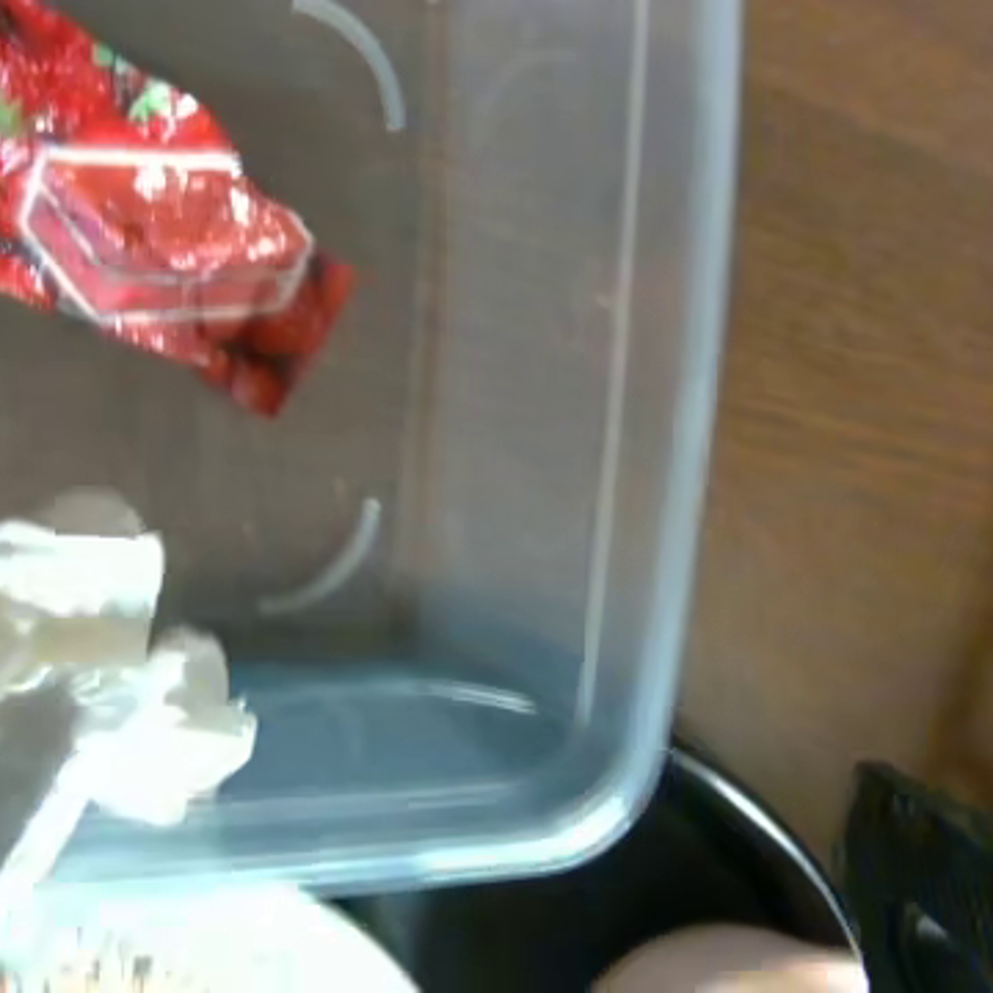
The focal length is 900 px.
- Would cropping away the left half of the photo leave the part of the tub at <685, 415> in it?
= yes
- If this photo were cropped to just its right half, would most of the crumpled red wrapper at <23, 191> survive the crop?
= no
